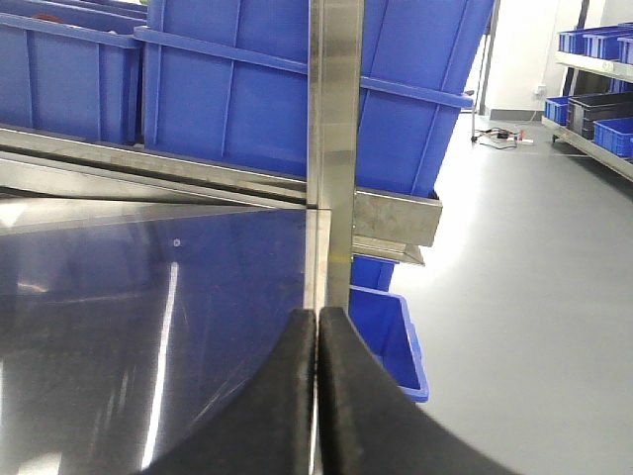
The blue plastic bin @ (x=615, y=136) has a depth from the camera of 3164 millimeters.
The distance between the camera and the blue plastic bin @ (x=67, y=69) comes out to 695 millimeters.
